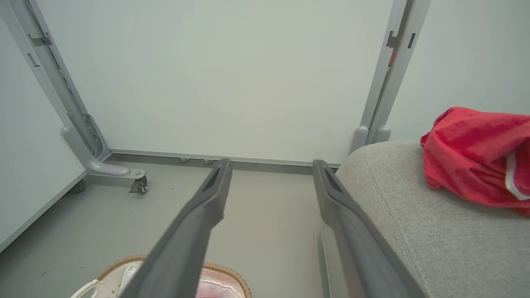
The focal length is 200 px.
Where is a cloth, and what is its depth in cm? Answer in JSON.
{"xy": [470, 142], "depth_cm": 23.1}
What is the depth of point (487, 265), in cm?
18.4
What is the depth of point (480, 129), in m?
0.220
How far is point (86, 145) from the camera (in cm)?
77.6
